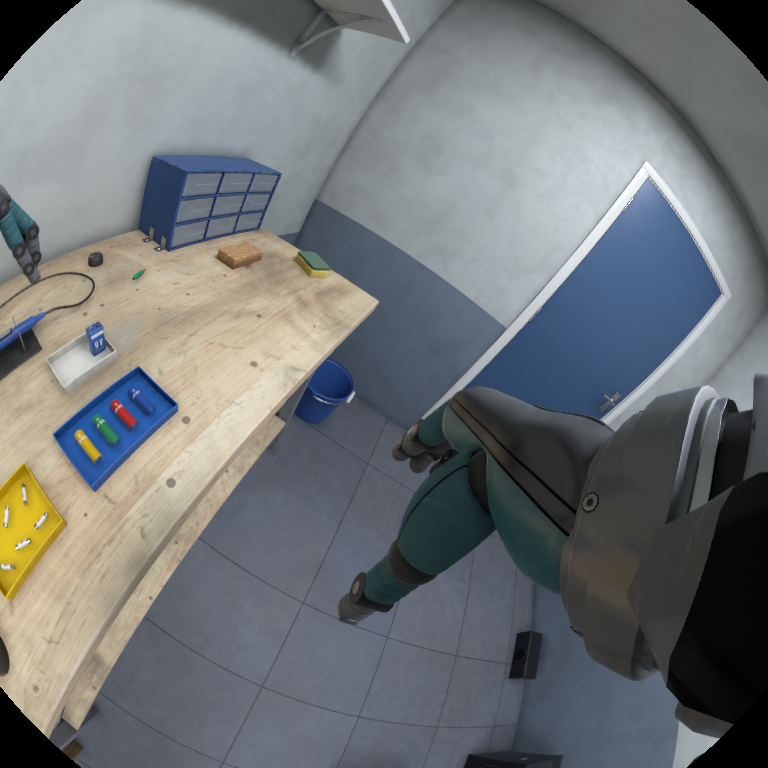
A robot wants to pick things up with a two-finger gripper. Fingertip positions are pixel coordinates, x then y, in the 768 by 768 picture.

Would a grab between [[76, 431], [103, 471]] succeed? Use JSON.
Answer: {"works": true}

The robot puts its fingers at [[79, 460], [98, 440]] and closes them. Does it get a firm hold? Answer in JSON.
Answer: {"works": true}

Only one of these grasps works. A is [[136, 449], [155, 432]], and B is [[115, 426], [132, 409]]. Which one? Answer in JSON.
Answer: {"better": "B", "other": "misses"}

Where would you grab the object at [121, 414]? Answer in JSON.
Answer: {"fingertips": [[115, 426], [133, 410]]}

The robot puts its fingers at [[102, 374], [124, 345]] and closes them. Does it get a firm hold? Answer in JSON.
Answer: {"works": false, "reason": "slips"}

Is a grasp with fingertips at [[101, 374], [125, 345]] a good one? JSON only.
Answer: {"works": false, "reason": "slips"}

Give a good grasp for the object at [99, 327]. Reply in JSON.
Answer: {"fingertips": [[82, 358], [117, 338]]}

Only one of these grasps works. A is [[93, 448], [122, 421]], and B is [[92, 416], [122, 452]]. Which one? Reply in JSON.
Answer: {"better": "B", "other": "blocked"}

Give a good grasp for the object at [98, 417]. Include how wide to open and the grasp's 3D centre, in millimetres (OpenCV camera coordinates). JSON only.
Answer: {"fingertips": [[97, 442], [116, 424]], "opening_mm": 36, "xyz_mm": [-336, 60, 242]}

